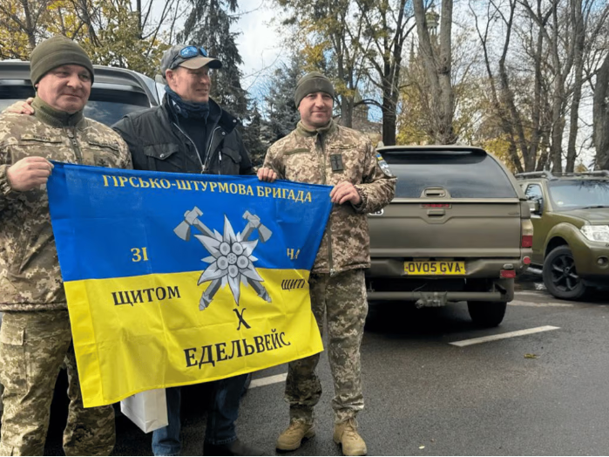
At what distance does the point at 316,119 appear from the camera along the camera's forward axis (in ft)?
10.3

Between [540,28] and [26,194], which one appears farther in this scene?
[540,28]

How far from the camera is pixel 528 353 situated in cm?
496

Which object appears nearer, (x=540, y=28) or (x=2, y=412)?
(x=2, y=412)

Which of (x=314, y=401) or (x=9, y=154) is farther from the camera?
(x=314, y=401)

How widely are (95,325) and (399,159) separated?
4.06 meters

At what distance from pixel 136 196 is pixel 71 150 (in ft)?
1.07

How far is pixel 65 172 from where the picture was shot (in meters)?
2.25

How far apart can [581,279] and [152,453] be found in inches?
249

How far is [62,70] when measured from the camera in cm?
231

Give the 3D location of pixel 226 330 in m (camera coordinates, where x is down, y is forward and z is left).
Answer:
(0.50, 2.70, 0.38)

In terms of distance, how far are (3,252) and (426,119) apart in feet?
44.7

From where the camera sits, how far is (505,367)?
4.56 meters

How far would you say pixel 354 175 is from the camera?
3187 mm

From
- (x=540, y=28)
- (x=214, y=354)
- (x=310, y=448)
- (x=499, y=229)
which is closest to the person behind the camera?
(x=214, y=354)

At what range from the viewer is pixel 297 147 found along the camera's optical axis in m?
3.24

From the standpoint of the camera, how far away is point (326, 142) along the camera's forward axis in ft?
10.5

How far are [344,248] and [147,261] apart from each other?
1.13m

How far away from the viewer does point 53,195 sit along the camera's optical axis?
222 cm

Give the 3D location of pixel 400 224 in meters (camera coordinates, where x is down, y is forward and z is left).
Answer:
(-0.04, 5.18, -0.93)

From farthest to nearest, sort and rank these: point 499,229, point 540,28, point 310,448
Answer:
point 540,28
point 499,229
point 310,448

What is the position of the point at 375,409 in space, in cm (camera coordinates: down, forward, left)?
(125, 371, -49)

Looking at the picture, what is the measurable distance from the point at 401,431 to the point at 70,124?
8.37 feet
